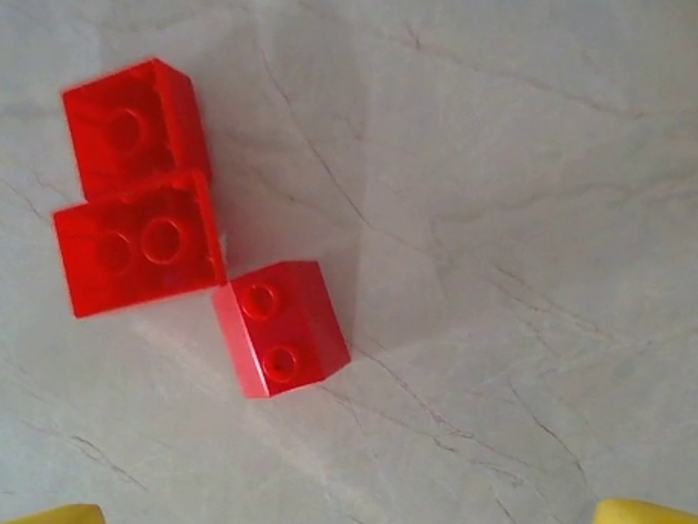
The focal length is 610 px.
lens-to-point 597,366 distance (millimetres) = 158
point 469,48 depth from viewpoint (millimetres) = 166
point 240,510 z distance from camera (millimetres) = 183
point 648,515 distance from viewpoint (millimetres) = 80
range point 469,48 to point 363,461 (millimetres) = 119
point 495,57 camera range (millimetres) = 165
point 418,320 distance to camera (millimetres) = 170
